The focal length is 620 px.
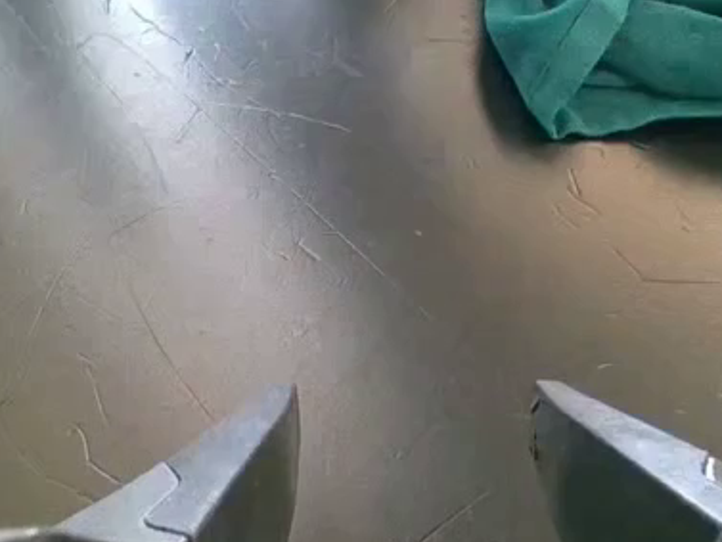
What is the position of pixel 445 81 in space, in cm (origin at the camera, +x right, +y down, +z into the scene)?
(2.9, -6.4, 21.4)

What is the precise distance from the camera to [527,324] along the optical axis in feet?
0.54

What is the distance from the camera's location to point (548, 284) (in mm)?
171

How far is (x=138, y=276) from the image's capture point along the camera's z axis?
6.81 inches

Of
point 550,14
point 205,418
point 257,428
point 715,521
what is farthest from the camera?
point 550,14

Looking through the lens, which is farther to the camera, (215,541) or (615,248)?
(615,248)

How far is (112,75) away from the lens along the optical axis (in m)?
0.22

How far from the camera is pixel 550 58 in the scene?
19.1 centimetres

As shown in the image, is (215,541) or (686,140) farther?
(686,140)

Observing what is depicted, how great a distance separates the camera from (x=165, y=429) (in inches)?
5.90

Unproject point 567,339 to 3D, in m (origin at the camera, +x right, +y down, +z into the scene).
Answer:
(0.054, 0.018, 0.162)

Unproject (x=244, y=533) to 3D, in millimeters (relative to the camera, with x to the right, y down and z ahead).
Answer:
(-14, 31, 72)

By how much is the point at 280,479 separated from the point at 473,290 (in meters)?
0.10

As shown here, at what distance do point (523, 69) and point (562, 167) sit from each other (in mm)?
34

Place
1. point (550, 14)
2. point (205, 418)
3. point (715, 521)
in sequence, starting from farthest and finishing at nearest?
point (550, 14) > point (205, 418) > point (715, 521)

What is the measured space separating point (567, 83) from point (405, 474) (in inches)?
4.95

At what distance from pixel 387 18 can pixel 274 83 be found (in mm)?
52

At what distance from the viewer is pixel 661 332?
0.16 meters

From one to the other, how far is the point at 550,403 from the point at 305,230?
10.2 centimetres

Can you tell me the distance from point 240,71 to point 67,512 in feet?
0.49

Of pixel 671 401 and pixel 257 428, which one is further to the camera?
pixel 671 401

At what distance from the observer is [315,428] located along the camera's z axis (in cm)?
15.0

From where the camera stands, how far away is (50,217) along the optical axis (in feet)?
0.61
